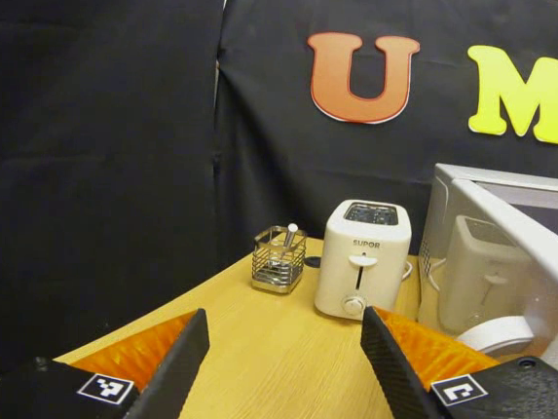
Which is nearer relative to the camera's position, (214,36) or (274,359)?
(274,359)

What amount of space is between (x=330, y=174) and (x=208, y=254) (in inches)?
18.00

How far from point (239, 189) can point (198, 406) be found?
70.5 centimetres

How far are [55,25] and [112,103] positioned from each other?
10.73 inches

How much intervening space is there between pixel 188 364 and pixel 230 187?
80.4 cm

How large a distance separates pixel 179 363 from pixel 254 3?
1022 millimetres

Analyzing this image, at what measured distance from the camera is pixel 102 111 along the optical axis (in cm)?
60.0

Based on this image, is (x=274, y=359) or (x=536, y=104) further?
(x=536, y=104)

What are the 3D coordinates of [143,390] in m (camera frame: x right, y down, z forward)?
(-0.045, 0.068, 0.079)

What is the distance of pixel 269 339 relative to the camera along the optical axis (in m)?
0.37

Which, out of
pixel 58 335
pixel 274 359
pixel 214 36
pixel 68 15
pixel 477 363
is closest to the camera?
pixel 477 363

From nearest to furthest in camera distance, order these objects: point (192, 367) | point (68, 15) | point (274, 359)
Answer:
1. point (192, 367)
2. point (274, 359)
3. point (68, 15)

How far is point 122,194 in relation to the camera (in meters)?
0.69

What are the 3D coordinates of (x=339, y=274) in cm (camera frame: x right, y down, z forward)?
(7.9, 9.9, 40.3)

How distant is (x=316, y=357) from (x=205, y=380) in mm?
134

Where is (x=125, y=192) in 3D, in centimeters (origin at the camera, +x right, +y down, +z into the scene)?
(-37.8, -4.0, 69.7)

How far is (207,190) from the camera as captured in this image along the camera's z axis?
34.64 inches

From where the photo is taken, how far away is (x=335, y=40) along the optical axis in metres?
0.73

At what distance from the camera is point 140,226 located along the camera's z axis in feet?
2.45

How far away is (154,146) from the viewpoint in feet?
2.38

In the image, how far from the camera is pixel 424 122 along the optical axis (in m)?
0.72

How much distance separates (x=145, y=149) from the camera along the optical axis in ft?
2.32
